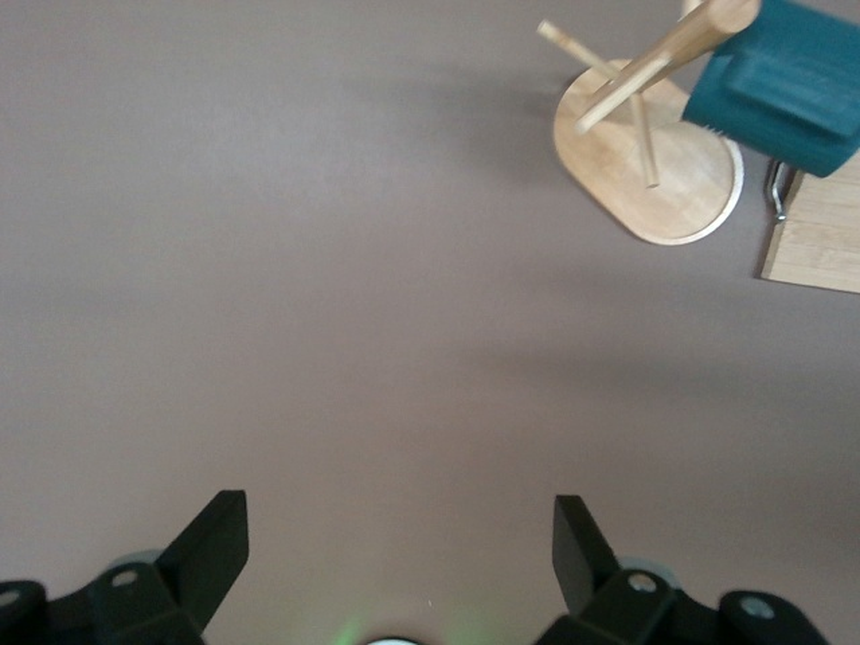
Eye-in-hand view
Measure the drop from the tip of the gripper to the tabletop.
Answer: 44.9 cm
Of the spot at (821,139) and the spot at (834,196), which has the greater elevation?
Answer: the spot at (821,139)
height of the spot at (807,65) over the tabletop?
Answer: 26.6 cm
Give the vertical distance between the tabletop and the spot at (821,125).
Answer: 26.4 cm
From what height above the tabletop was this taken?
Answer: 59.3 cm
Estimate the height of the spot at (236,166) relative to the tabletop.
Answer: 0.0 cm
